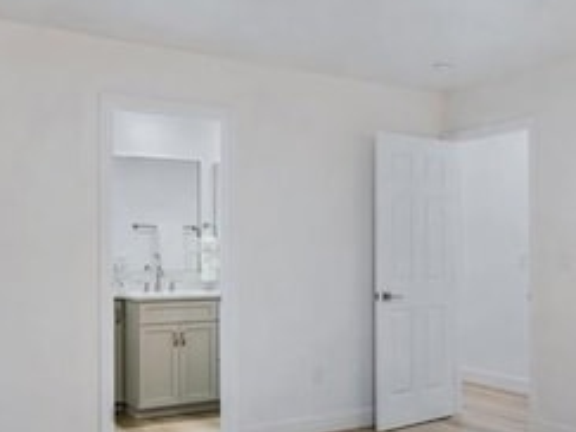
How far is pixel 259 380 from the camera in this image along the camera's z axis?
4642 millimetres

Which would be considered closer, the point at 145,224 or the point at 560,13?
the point at 560,13

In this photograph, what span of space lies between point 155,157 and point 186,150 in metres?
0.26

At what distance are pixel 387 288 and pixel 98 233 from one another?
1927mm

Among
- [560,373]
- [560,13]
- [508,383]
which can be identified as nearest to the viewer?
[560,13]

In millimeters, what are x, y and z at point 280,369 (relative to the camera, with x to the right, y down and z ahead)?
(-30, 971, 4721)

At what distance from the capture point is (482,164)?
6530 mm

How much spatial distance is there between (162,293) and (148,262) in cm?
58

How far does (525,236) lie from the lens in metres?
6.09

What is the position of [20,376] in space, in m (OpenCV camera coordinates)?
(-1.37, 0.83, 3.96)

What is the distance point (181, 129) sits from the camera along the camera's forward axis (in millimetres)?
6141

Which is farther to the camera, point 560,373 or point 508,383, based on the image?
point 508,383

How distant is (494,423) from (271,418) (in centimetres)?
154

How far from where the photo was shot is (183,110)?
4471 millimetres

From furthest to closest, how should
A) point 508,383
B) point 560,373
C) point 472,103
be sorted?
point 508,383
point 472,103
point 560,373

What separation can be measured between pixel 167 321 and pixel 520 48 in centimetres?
300

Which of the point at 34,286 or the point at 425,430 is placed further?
the point at 425,430

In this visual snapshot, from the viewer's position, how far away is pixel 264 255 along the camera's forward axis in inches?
185

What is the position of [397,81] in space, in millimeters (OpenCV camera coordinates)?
(772, -932, 5112)

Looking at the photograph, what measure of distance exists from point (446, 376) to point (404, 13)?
2.72 metres

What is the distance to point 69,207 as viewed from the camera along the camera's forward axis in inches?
162

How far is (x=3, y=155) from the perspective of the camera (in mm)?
3955

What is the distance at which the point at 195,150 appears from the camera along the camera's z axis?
6.21 m
